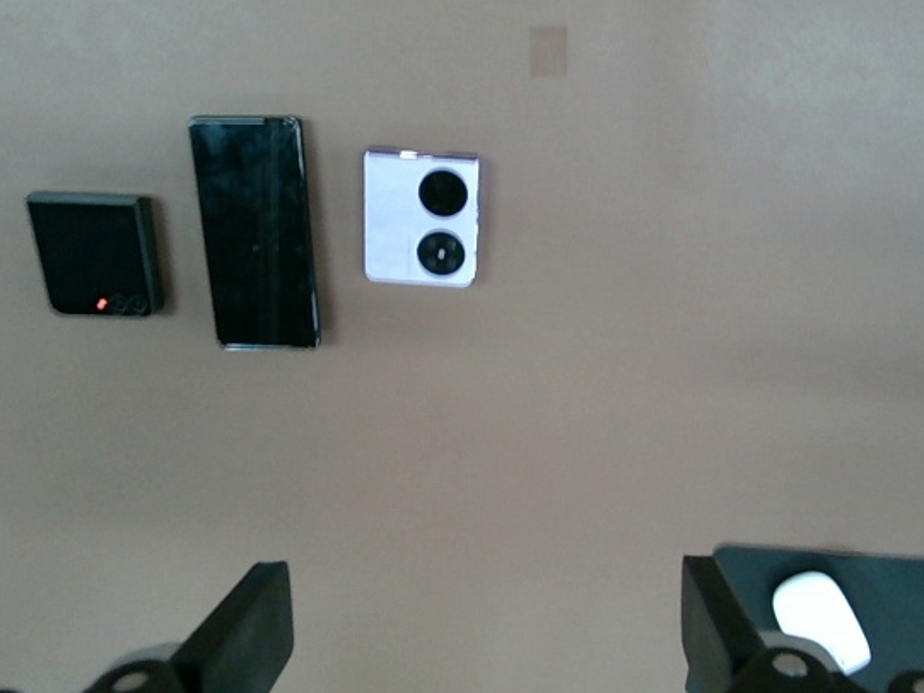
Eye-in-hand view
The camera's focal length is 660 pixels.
From the fingertips, the nearer of the long black slab and the small black flip phone at 93,255 is the long black slab.
The range from the camera to the lilac flip phone at 422,215 is 17 inches.
You point straight at the lilac flip phone at 422,215 after moving 2 inches left and 4 inches up.
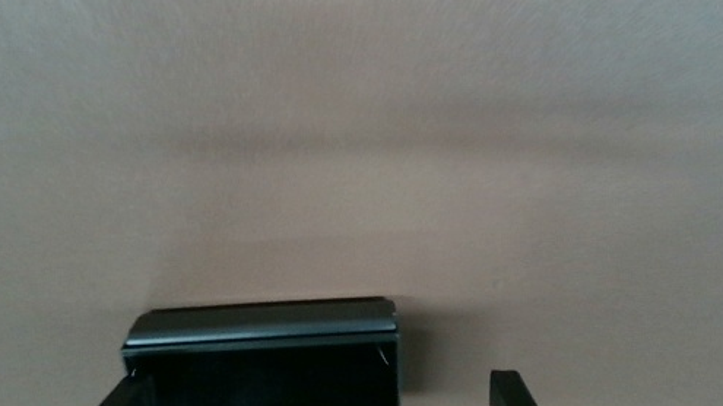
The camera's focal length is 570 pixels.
The range from the camera to the small black flip phone at 269,397 is 6 inches.
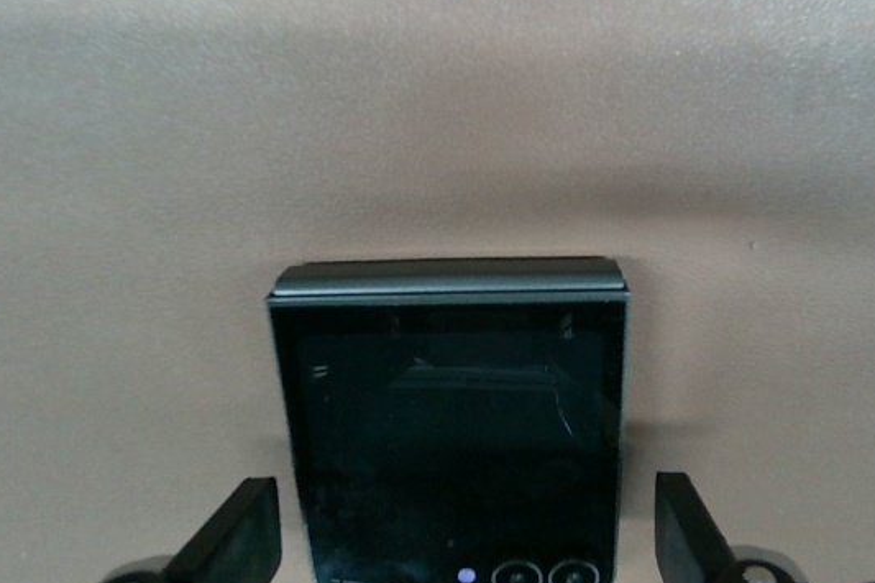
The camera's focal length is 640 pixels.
The range from the camera to the small black flip phone is 5 inches.
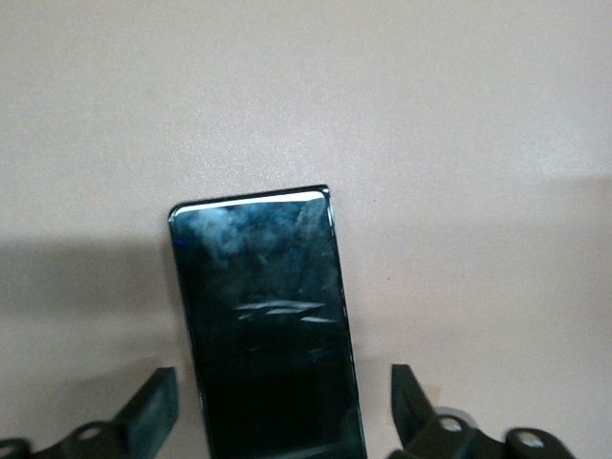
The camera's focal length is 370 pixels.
The range from the camera to the slab at 268,316 is 7 inches.
